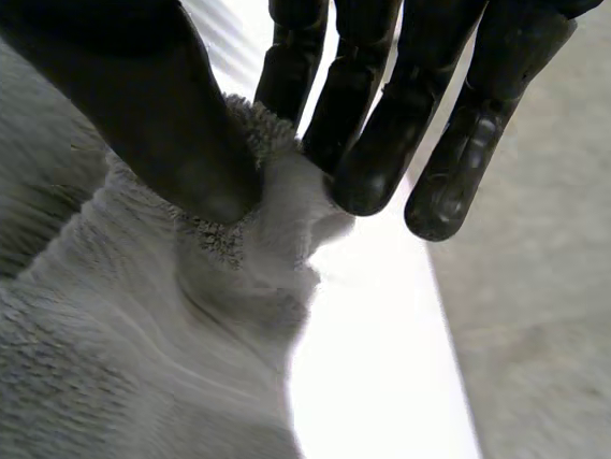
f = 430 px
Prompt: Estimate the distance between the camera and the surface at [403, 289]. (Unit: centimeters)
Response: 52.8 cm

Prompt: How far from the camera would you say the surface at [523, 317] is? (Unit: centimeters)
Response: 56.4 cm

Prompt: Quick one: depth of the surface at [497, 359]? (Unit: centimeters)
Response: 56.9 cm

Prompt: Estimate how far from the lens the surface at [317, 401] is. (Unit: centimeters)
Response: 31.2 cm

Prompt: depth from camera for the surface at [540, 358]
(Unit: centimeters)
Response: 53.9 cm

Prompt: The surface at [524, 173] or the surface at [363, 378]: which one is nearer the camera?
Response: the surface at [363, 378]

